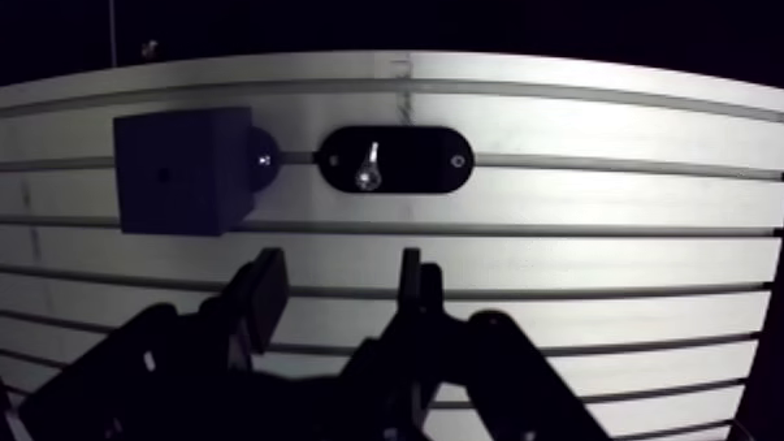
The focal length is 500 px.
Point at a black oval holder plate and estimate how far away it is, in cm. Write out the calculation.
Pixel: (425, 163)
Endpoints: (316, 160), (473, 160)
Span in the image = 473 - 316 = 157 px
True span ≈ 10.6 cm
Depth = focal length * true span / span in the image = 500 * 10.6 / 157 = 33.8 cm
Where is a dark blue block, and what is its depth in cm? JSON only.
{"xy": [186, 197], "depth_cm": 27.2}
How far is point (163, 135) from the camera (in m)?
0.263
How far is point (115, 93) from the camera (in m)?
0.325
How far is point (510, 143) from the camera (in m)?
0.339
